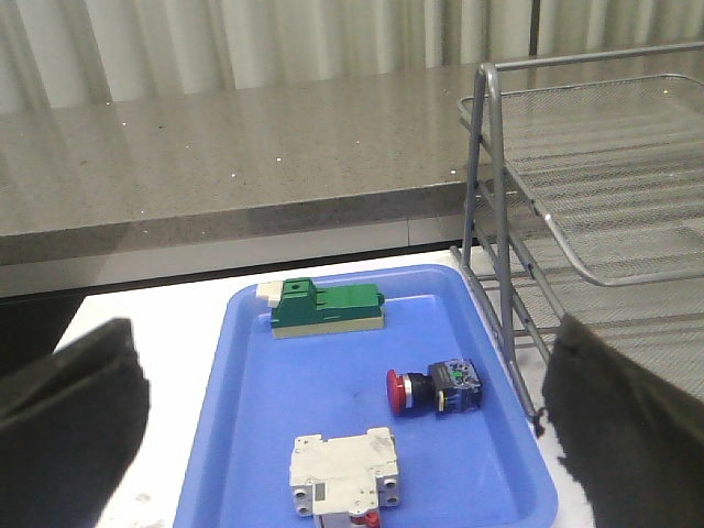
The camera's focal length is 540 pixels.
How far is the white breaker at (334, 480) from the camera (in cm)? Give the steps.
Actual span ≈ 7.5 cm
Edges: (291, 486), (398, 473)
Span in pixels = √((398 − 291)² + (486 − 473)²) = 108 px
Distance from the camera = focal length × actual span / span in pixels = 540 × 7.5 / 108 = 37.5 cm
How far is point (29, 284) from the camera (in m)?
0.681
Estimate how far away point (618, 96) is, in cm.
63.1
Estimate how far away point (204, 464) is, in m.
0.413
